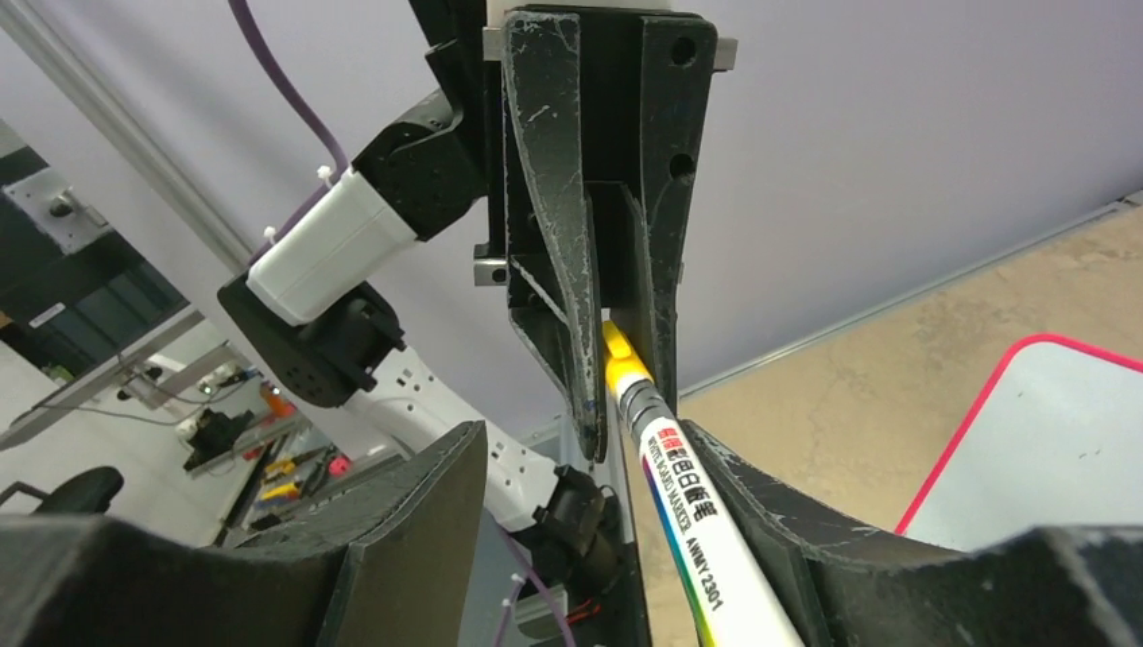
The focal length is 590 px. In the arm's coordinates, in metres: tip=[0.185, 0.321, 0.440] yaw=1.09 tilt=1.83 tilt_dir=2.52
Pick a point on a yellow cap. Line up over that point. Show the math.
Yellow cap: pixel (624, 364)
Going straight down, the gripper lands at: (590, 458)
Offset right in the picture ≈ 0.017 m
Offset up in the picture ≈ 0.015 m
Picture right, in the arm's axes = (cos(yaw), sin(yaw)) = (cos(1.09), sin(1.09)) = (0.462, 0.887)
Picture up, in the arm's axes = (-sin(yaw), cos(yaw)) = (-0.887, 0.462)
Move = offset right · picture right + offset up · picture up = 0.017 · (0.462, 0.887) + 0.015 · (-0.887, 0.462) = (-0.005, 0.022) m
Target = tip + move = (0.185, 0.321) + (-0.005, 0.022) = (0.180, 0.343) m
Length of the move = √((-0.005)² + 0.022²) = 0.023 m
Already lined up (within 0.02 m)? 0.023 ≥ 0.02, so no
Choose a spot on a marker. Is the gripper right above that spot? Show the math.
Marker: pixel (736, 607)
Going straight down, the gripper lands at: (590, 458)
Offset right in the picture ≈ 0.032 m
Offset up in the picture ≈ -0.068 m
Picture right, in the arm's axes = (cos(yaw), sin(yaw)) = (cos(1.09), sin(1.09)) = (0.462, 0.887)
Picture up, in the arm's axes = (-sin(yaw), cos(yaw)) = (-0.887, 0.462)
Move = offset right · picture right + offset up · picture up = 0.032 · (0.462, 0.887) + (-0.068) · (-0.887, 0.462) = (0.075, -0.003) m
Target = tip + move = (0.185, 0.321) + (0.075, -0.003) = (0.260, 0.318) m
Length of the move = √(0.075² + (-0.003)²) = 0.075 m
Lined up (within 0.02 m)? 0.075 ≥ 0.02, so no
